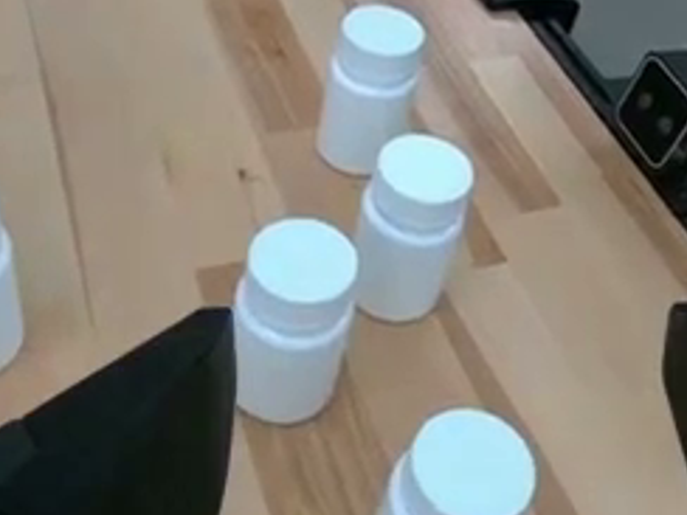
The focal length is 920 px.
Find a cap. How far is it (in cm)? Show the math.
Location: (423, 167)
Edge pixels: (377, 171), (469, 194)
Apparent size = √((469 − 377)² + (194 − 171)²) = 95 px
Real size ≈ 3.4 cm
Depth = focal length × real size ÷ apparent size = 920 × 3.4 ÷ 95 = 32.9 cm
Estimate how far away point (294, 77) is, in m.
0.472
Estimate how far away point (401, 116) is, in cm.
41.2
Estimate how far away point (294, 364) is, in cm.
30.3
